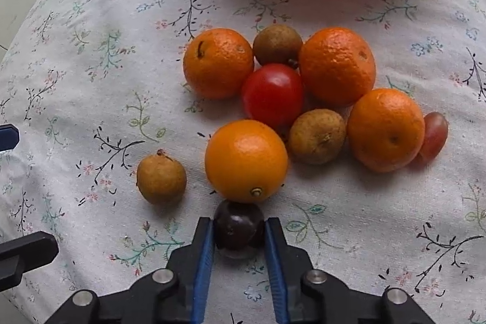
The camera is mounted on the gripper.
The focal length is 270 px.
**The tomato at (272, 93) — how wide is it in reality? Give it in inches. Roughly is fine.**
1 in.

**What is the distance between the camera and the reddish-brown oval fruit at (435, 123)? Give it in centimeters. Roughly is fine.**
10 cm.

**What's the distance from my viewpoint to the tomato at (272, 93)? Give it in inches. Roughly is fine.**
5 in.

